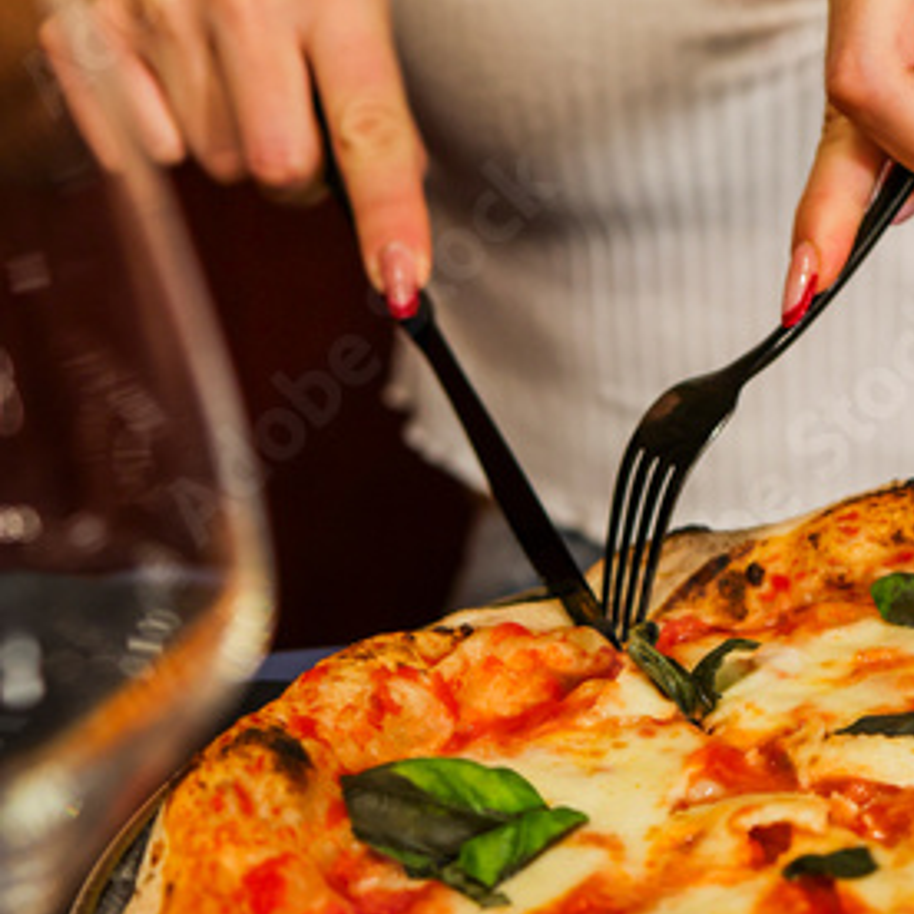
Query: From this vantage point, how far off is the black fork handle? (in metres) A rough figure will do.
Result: 0.59 m
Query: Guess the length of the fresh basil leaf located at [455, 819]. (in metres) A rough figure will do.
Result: 0.05 m
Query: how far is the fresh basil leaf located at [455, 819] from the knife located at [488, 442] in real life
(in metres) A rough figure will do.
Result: 0.10 m
